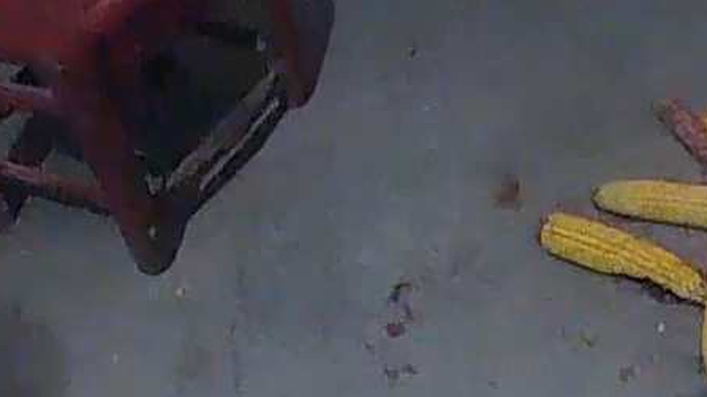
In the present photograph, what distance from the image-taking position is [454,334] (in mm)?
933

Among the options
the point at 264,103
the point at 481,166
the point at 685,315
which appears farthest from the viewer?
the point at 264,103

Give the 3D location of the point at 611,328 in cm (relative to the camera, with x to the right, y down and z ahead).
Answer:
(26.9, 13.5, 89.5)

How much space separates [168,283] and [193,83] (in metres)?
0.346

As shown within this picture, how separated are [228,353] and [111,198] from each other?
10.57 inches

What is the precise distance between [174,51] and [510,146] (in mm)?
463

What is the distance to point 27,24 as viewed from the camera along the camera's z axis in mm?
1177

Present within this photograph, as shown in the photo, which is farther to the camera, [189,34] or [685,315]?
[189,34]

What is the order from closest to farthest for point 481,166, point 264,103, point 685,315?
point 685,315, point 481,166, point 264,103

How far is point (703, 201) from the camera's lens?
3.158ft

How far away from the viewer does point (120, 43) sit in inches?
47.44

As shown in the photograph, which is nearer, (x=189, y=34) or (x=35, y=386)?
(x=35, y=386)

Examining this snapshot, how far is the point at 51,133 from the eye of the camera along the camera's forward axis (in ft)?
3.380

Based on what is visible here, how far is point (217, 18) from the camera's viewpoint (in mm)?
1137

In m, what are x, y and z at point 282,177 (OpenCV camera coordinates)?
(-0.088, -0.025, 1.128)

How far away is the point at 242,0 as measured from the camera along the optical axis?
1.102 m

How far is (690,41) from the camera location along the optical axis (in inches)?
39.79

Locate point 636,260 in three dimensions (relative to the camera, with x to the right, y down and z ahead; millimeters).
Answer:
(302, 65, 917)

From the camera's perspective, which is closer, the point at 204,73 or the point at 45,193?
the point at 45,193

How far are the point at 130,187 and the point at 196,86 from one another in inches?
9.30

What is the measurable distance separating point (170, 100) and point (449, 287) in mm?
528

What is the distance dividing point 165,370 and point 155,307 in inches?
3.50

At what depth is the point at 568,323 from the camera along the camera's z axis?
0.911 m
